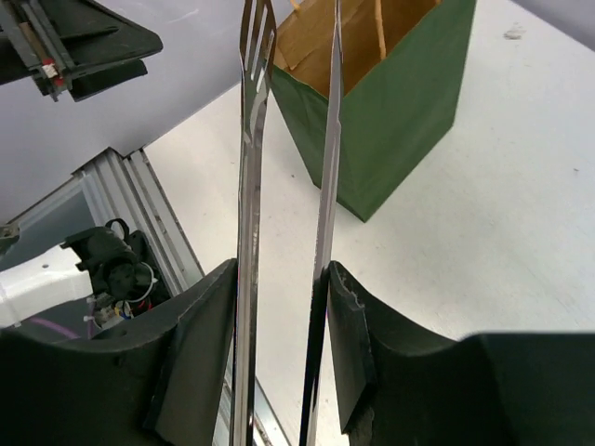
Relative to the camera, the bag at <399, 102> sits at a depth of 15 in.
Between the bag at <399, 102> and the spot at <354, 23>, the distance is 5 in.
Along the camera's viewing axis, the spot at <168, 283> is 24 in out.
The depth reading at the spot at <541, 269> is 18 in.
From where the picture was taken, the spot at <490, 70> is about 23 in away.
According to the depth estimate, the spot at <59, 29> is 10 in from the camera.
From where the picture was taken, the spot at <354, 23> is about 17 in away.
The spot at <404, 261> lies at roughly 20 in from the camera.
